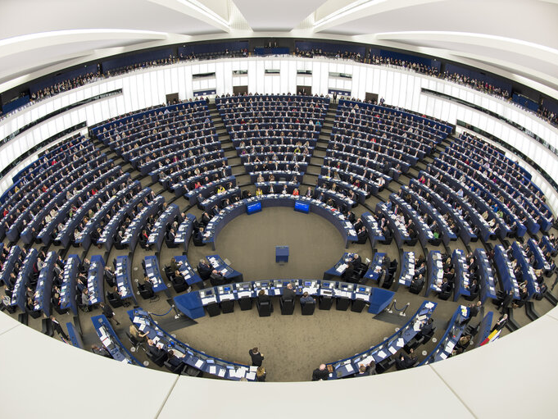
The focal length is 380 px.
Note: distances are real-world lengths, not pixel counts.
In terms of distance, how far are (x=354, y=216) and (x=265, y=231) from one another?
176 inches

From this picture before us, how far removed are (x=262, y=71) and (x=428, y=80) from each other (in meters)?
13.7

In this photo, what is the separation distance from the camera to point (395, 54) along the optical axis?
1239 inches

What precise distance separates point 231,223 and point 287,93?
18.5 m

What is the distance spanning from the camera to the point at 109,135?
25594mm

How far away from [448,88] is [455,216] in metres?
13.4

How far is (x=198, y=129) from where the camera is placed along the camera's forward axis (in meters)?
26.4

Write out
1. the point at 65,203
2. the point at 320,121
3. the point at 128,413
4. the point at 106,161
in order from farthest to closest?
the point at 320,121 → the point at 106,161 → the point at 65,203 → the point at 128,413

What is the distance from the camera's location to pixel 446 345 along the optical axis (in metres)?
11.9

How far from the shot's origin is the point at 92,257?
49.9ft

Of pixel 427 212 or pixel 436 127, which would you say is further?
pixel 436 127

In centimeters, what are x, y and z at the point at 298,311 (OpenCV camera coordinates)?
(75, 387, 1452)

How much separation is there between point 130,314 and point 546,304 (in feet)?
50.7

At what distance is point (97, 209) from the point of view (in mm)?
18778

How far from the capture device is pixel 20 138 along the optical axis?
21.7 metres

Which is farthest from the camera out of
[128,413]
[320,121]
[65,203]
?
[320,121]

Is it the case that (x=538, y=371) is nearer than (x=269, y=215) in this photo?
Yes

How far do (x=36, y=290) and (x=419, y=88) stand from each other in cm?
2782

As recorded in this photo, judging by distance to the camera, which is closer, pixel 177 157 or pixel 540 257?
pixel 540 257

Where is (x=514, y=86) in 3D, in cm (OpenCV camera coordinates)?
(1481, -775, 2415)

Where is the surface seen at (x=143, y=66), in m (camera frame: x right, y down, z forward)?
(-10.78, -11.37, 30.23)

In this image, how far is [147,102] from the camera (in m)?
30.6

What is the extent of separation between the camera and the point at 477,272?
15260mm
